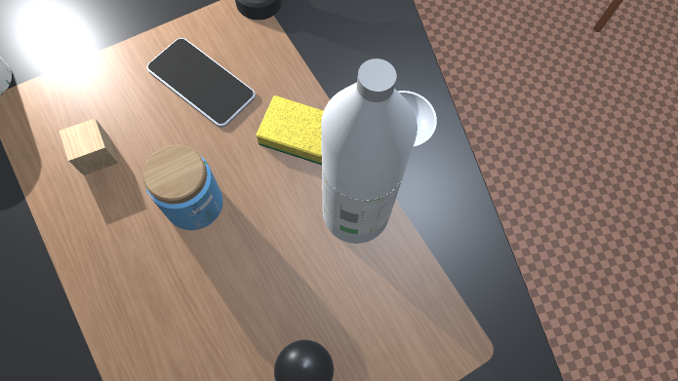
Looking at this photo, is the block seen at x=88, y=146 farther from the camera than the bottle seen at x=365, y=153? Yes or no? Yes.
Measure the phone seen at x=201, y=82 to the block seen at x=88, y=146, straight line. 17.5 cm.
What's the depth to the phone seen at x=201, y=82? 76.4 cm.
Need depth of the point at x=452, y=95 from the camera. 180.5 cm.
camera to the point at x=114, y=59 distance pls 78.4 cm.
